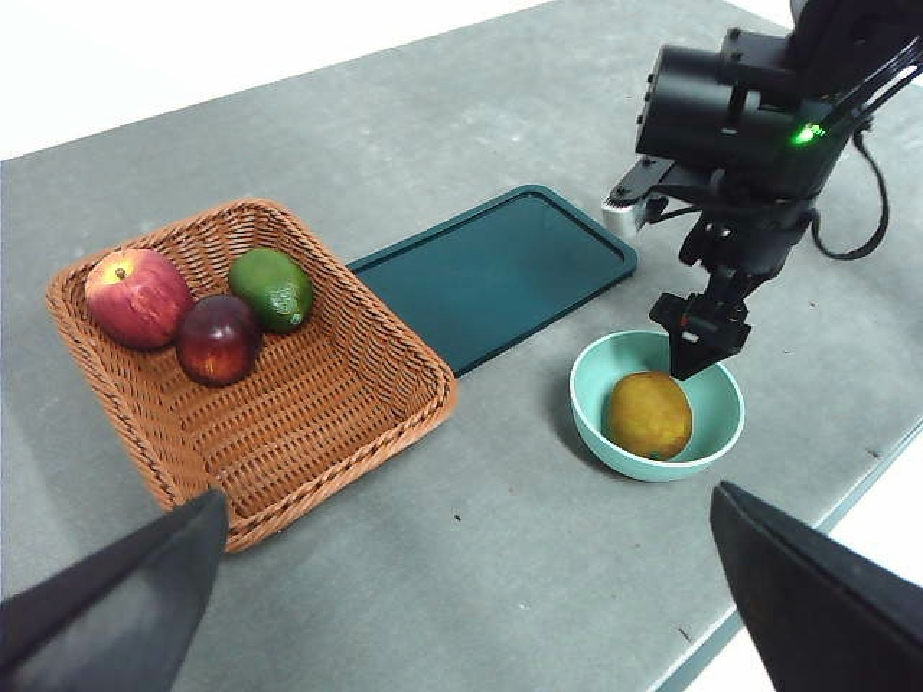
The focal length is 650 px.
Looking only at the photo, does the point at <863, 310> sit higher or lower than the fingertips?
higher
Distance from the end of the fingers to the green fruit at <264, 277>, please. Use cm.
about 42.7 centimetres
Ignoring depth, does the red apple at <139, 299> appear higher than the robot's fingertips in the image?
yes
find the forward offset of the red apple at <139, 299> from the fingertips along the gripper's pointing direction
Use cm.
about 35.4 centimetres
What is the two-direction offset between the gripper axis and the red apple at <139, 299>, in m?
left 0.242 metres, down 0.064 metres
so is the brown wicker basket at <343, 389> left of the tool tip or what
yes
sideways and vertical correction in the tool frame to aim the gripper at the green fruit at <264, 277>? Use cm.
left 16.2 centimetres, down 5.7 centimetres
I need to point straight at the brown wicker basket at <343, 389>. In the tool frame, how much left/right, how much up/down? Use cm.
left 10.1 centimetres, down 13.9 centimetres
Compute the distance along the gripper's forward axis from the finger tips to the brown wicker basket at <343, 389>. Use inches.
about 14.2 inches
